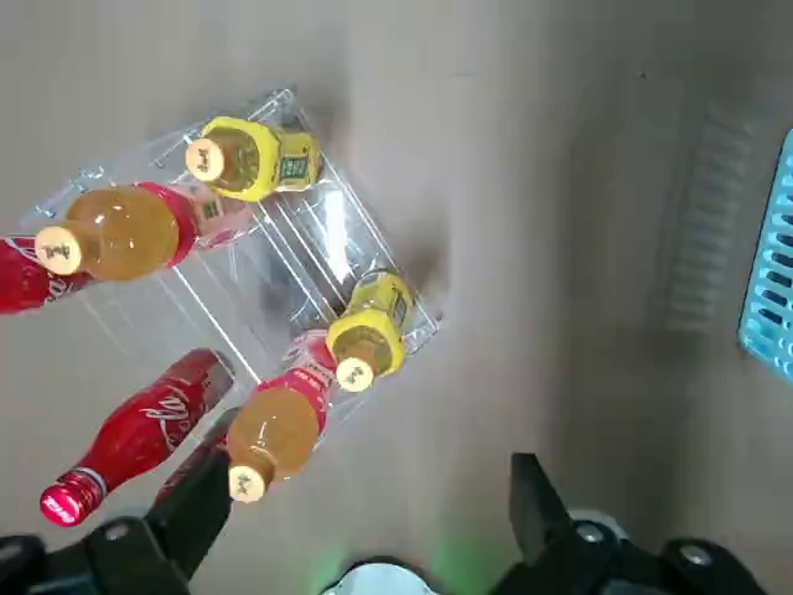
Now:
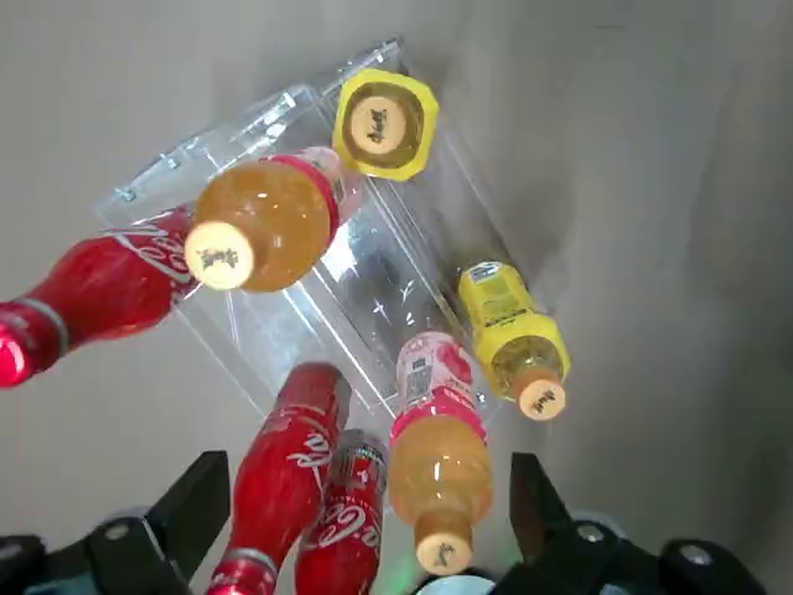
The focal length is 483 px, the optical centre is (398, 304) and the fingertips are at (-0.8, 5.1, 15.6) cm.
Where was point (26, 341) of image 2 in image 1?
out of view
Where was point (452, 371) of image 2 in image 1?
[316, 358]
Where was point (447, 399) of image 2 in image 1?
[294, 377]
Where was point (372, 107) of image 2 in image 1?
[199, 146]
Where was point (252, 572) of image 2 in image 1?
[84, 484]
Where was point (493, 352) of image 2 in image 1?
[334, 339]
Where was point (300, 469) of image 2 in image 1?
[149, 419]
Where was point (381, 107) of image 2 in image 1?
[205, 146]
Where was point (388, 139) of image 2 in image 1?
[211, 169]
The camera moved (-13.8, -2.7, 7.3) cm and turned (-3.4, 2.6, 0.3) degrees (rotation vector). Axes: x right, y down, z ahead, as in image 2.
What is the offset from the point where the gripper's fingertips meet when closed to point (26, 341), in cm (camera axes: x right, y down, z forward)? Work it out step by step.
In image 1: out of view, so can't triangulate
Depth ≈ 16.7 cm
Right of the camera = (x − centre x) × depth / focal length = (26 − 398) × 16.7 / 483 = -12.9 cm
Down from the camera = (y − centre y) × depth / focal length = (341 − 304) × 16.7 / 483 = 1.3 cm
From the fingertips = (right, down, depth) − fingertips = (-12.9, 1.3, 16.7) − (-0.8, 5.1, 15.6) = (-12.1, -3.8, 1.1) cm
Would the fingertips close on that exact spot? no
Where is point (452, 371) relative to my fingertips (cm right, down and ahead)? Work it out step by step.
In image 1: (316, 358)
Lens distortion: small
With the camera's turn undone = (316, 358) rotated by (3.4, -2.6, -0.3) degrees = (294, 330)
Parallax in x = 294 − 452 = -158 px
Pixels from centre = 294 − 398 = -104 px
Depth = (focal length × move right − pixels from centre × move ahead) / parallax = (483 × (-13.8) − (-104) × 7.3) / (-158) = (-6665.4 − (-759.2)) / (-158) = -5906.2 / (-158) = 37.4 cm
Right of the camera = (x − centre x) × depth / focal length = (452 − 398) × 37.4 / 483 = 4.2 cm
Down from the camera = (y − centre y) × depth / focal length = (371 − 304) × 37.4 / 483 = 5.2 cm
From the fingertips = (right, down, depth) − fingertips = (4.2, 5.2, 37.4) − (-0.8, 5.1, 15.6) = (5.0, 0.1, 21.8) cm
Would the fingertips close on that exact spot? no
